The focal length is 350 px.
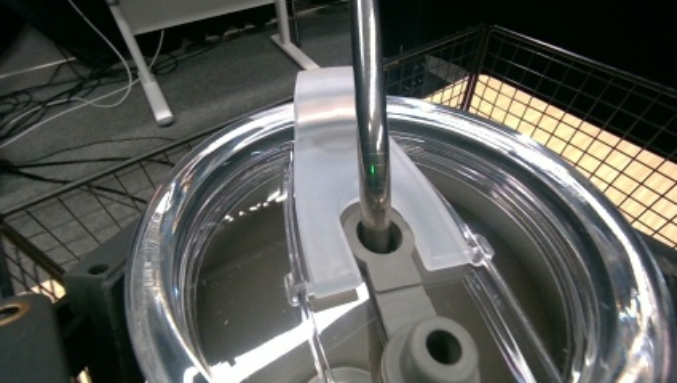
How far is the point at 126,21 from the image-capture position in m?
1.558

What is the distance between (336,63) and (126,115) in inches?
41.96

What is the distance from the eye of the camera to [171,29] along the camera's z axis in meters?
1.935

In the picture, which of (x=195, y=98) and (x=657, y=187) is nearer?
(x=657, y=187)

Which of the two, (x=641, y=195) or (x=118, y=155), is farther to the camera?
(x=118, y=155)

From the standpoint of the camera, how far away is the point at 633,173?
402 mm

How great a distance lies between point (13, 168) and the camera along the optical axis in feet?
4.328

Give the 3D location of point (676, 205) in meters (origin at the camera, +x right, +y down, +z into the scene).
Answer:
(0.336, 0.013, 0.343)

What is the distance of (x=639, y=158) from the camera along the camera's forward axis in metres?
0.410

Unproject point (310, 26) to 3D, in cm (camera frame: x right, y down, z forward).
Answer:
(-18.1, -106.2, 221.5)

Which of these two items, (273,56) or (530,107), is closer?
(530,107)

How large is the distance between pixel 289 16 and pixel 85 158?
4.347 ft

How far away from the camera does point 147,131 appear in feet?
4.869

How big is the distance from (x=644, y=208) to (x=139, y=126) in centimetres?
168.1

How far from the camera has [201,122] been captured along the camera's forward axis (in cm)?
152.8

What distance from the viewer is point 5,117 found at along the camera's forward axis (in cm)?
155.5

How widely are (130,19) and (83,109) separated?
466mm

